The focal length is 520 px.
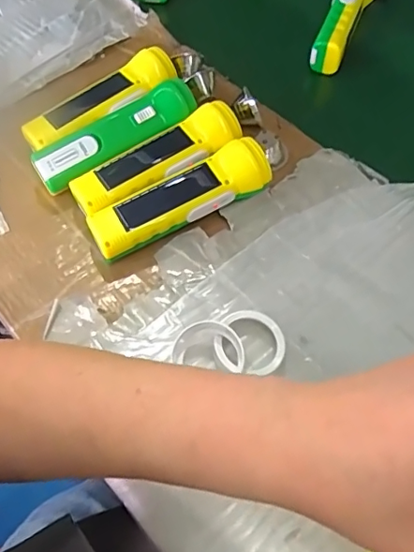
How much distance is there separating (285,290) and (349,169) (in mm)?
152

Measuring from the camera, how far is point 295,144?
0.516 m

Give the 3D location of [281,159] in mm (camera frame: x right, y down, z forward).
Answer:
(73, -114, 505)

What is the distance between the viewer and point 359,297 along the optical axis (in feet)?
1.411

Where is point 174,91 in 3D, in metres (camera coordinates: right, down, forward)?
(-0.031, -0.181, 0.492)

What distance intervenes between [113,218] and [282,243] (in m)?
0.148

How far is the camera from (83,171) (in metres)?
0.458

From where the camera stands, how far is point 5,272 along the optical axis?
43.1cm

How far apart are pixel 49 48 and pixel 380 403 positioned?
535 millimetres

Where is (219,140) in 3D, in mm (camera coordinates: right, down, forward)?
(12, -125, 467)

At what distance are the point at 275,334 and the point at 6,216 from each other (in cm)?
26.7

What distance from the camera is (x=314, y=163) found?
50.2 cm

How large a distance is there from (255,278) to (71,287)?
0.503 ft

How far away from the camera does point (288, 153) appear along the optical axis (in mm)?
507

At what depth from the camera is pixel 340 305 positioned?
0.427 m

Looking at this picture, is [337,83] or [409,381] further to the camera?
[337,83]

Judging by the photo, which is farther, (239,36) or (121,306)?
(239,36)

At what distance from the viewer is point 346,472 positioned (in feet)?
0.698

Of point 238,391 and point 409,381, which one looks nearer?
point 409,381

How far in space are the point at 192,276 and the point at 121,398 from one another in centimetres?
19.1

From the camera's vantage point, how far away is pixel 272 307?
424mm

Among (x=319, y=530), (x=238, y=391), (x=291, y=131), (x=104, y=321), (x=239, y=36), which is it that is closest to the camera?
(x=238, y=391)

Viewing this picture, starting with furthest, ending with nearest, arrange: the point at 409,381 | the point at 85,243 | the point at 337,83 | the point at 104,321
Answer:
1. the point at 337,83
2. the point at 85,243
3. the point at 104,321
4. the point at 409,381
